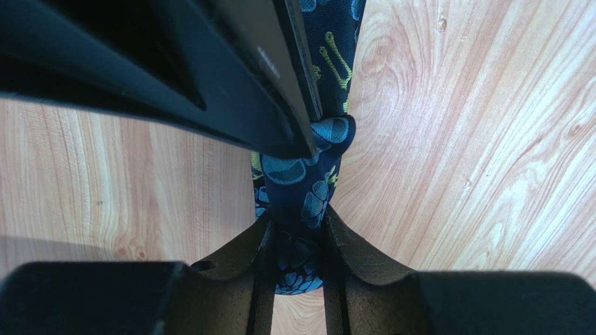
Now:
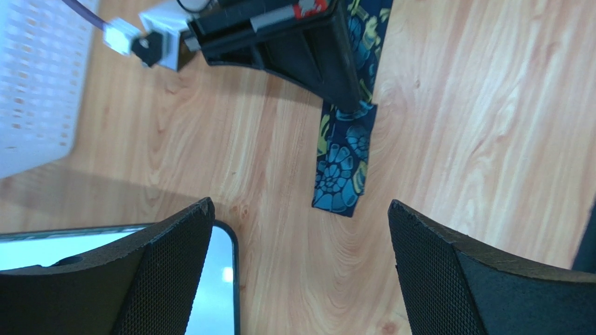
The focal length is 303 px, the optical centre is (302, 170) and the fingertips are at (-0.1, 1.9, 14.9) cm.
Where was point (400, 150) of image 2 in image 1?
[396, 155]
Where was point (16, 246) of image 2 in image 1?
out of view
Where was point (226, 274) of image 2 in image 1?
out of view
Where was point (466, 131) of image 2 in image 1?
[518, 121]
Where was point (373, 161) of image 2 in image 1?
[349, 174]
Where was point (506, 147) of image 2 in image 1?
[580, 144]
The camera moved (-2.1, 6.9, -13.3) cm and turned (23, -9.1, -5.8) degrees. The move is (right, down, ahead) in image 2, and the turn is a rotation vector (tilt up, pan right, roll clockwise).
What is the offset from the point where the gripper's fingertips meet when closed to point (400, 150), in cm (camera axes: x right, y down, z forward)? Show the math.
In image 1: (396, 155)
Lens distortion: small
With the camera's turn undone = (396, 155) rotated by (-23, 9.1, 5.8) degrees = (456, 299)
Disparity in y = 299 - 150 = 149 px
Pixels from centre = 299 - 170 = 129 px
Depth = (focal length * move down - pixels from centre * move ahead) / disparity = (303 * 6.9 - 129 * (-13.3)) / 149 = (2090.7 - (-1715.7)) / 149 = 3806.4 / 149 = 25.5 cm
Right of the camera = (x - centre x) * depth / focal length = (400 - 302) * 25.5 / 303 = 8.2 cm
Down from the camera = (y - centre y) * depth / focal length = (150 - 170) * 25.5 / 303 = -1.7 cm
Offset = (right, down, depth) - fingertips = (8.2, -1.7, 25.5) - (-0.1, 1.9, 14.9) = (8.3, -3.6, 10.6) cm
Would the fingertips close on that exact spot? no
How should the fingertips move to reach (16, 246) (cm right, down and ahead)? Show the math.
In image 1: out of view, so can't triangulate
Depth ~ 21.8 cm
Right of the camera ~ -20.8 cm
Down from the camera ~ 5.6 cm
Offset = (right, down, depth) - fingertips = (-20.8, 5.6, 21.8) - (-0.1, 1.9, 14.9) = (-20.7, 3.7, 6.9) cm
Would the fingertips close on that exact spot? no
